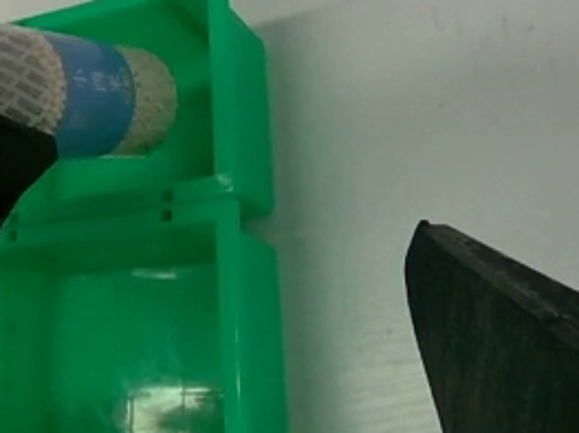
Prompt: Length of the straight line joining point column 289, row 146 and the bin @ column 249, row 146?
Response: 51 millimeters

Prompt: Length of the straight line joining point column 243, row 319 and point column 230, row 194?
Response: 57 millimeters

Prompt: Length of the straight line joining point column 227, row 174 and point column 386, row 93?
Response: 113 millimeters

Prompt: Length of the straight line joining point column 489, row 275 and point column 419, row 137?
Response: 344 millimeters

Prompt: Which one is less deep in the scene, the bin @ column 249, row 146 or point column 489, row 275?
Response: point column 489, row 275

